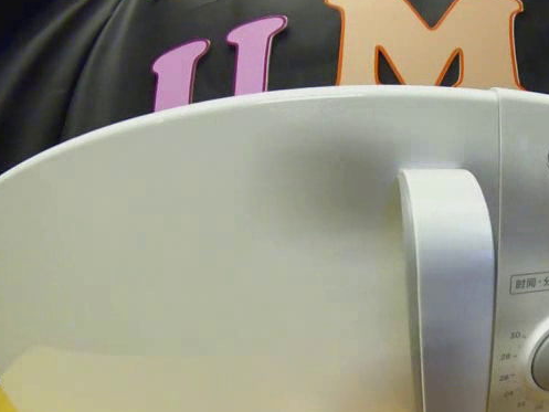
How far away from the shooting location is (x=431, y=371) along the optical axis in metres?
0.074

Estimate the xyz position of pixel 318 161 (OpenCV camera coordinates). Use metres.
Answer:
(0.012, -0.015, 0.104)

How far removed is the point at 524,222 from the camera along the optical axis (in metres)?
0.087

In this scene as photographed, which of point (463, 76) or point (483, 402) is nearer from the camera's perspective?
point (483, 402)

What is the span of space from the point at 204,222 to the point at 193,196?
0.010 metres

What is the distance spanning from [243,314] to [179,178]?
2.16 inches

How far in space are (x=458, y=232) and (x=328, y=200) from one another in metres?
0.042

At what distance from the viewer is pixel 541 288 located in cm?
8.6

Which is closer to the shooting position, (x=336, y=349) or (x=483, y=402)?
(x=483, y=402)

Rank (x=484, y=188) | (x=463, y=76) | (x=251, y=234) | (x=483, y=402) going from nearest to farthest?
(x=483, y=402) → (x=484, y=188) → (x=251, y=234) → (x=463, y=76)

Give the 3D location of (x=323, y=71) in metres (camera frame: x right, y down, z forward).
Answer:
(0.054, -0.251, 0.549)

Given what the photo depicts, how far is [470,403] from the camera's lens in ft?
0.232

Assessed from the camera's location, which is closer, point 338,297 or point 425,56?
point 338,297

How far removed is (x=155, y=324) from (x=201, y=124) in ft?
0.260

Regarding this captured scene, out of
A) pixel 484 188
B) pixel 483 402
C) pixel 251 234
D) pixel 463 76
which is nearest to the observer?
pixel 483 402

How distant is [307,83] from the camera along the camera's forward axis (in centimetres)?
56.0

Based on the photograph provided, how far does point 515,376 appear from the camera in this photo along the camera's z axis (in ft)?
0.295

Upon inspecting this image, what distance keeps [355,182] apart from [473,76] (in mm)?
509

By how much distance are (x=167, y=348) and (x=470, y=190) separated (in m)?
0.122

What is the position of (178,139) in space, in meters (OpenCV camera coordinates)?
(-0.035, -0.026, 0.116)

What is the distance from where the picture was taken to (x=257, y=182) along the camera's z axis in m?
0.110

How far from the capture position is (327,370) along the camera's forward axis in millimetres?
110

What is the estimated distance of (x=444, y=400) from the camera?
73 mm
